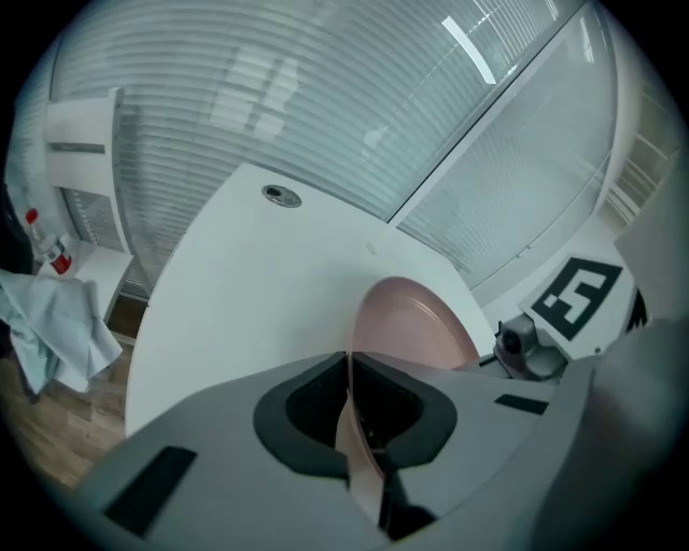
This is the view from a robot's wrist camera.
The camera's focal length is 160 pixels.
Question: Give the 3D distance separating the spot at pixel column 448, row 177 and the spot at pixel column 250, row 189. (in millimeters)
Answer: Looks like 470 mm.

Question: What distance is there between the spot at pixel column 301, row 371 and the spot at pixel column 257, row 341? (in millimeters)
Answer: 52 mm or so.

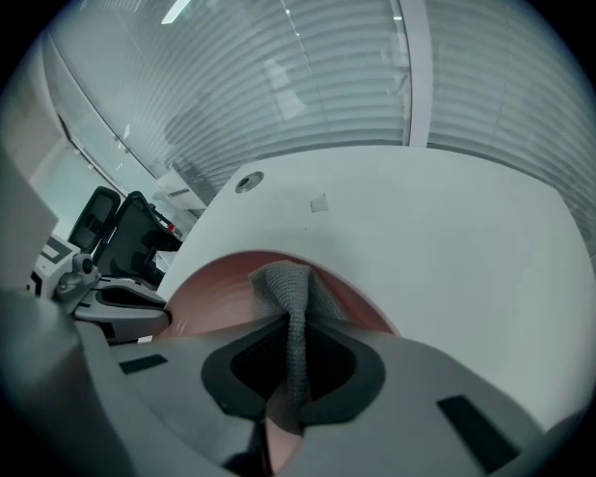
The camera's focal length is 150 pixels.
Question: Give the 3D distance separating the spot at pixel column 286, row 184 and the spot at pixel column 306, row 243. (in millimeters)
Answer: Looks like 120 mm.

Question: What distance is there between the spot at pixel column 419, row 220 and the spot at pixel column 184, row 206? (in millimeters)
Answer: 899 mm or so.

